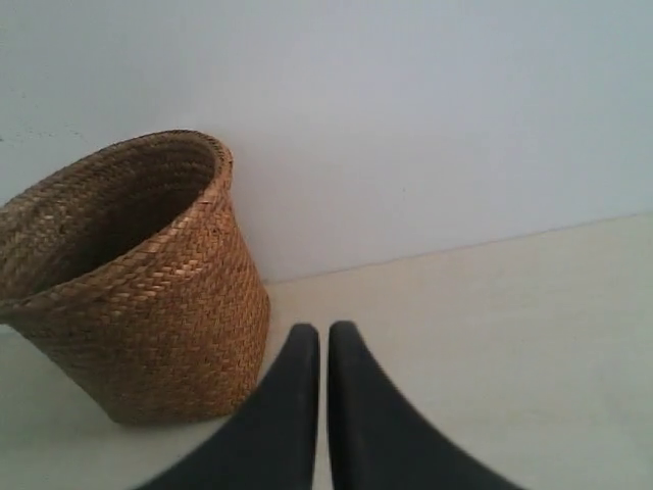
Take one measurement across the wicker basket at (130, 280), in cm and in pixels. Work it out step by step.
Physical size ≈ 30.5 cm
Opposite edges: (93, 154), (163, 422)
Size in pixels = √((163 − 93)² + (422 − 154)²) = 277 px
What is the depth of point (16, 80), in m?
0.535
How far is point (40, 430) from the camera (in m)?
0.585
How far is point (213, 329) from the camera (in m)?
0.462
